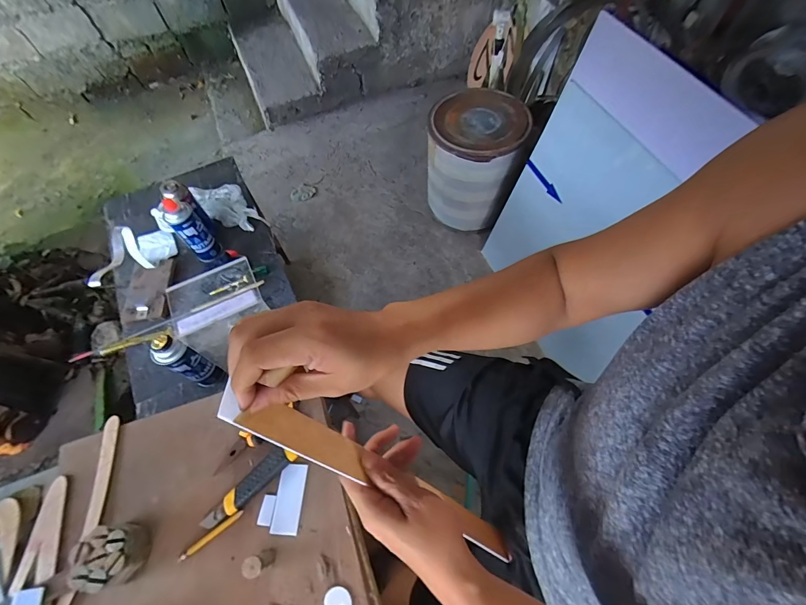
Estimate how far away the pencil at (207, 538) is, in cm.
51.5
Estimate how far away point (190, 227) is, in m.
0.875
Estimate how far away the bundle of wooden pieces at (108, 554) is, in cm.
49.0
